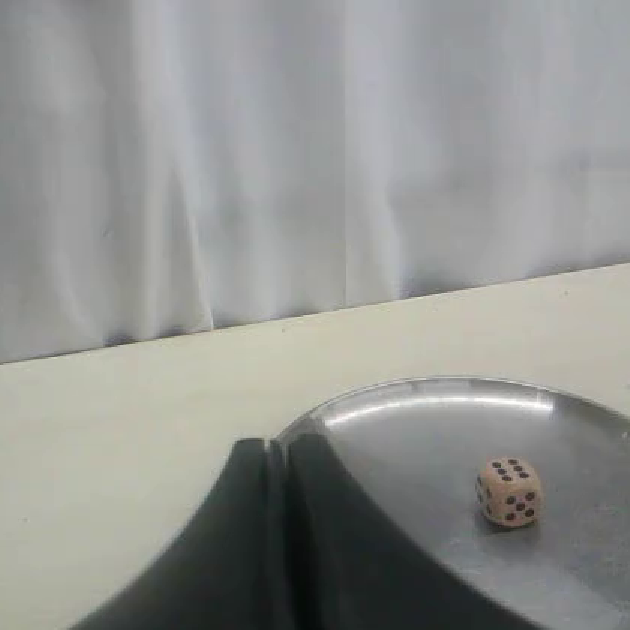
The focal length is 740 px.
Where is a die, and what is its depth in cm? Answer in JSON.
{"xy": [507, 494], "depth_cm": 40.0}
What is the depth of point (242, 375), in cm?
61.4
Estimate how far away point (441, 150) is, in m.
0.68
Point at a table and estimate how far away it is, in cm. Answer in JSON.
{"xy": [74, 450], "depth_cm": 53.2}
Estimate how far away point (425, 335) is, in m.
0.65
